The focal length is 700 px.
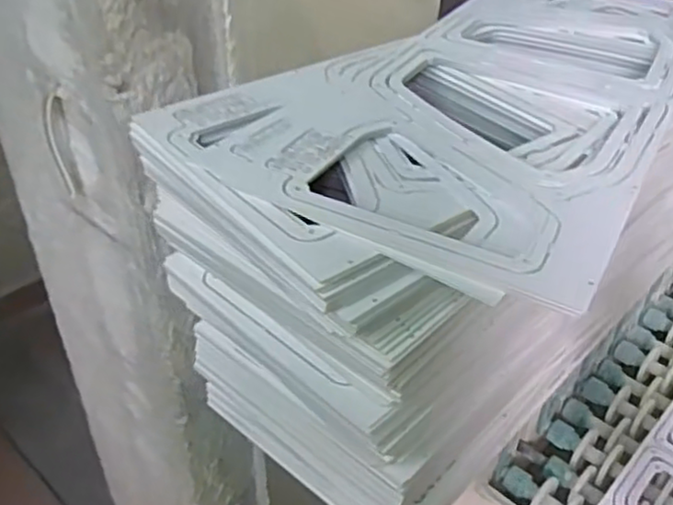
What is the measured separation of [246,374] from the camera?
425 mm

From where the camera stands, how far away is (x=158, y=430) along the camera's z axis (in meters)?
1.021

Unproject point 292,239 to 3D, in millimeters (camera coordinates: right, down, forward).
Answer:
(-19, -6, 300)

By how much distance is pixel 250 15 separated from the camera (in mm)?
675

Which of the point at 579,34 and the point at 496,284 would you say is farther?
the point at 579,34

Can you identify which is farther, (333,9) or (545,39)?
(333,9)

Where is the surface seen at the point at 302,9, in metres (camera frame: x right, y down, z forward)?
(-0.036, -0.253, 0.730)

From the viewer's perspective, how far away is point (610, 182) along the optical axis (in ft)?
1.068

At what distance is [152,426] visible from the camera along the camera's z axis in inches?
40.40

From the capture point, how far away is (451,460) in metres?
0.421

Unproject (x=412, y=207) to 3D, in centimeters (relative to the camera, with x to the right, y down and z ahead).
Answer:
(3.5, -2.1, 31.9)

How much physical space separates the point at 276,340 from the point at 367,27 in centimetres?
54.1

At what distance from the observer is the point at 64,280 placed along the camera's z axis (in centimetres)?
94.4

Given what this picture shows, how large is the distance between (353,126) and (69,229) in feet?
1.910

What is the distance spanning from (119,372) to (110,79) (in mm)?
453

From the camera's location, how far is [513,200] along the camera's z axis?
0.318 metres

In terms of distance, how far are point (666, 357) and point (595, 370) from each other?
0.267 feet

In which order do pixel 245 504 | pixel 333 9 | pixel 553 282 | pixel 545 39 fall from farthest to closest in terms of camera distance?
pixel 245 504 > pixel 333 9 > pixel 545 39 > pixel 553 282

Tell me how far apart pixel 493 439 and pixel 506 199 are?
0.645ft

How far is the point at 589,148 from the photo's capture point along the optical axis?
35.9 cm

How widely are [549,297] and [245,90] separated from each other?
0.749 ft

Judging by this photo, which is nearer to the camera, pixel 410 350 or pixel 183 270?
pixel 410 350

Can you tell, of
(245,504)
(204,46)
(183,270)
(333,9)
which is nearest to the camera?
(183,270)
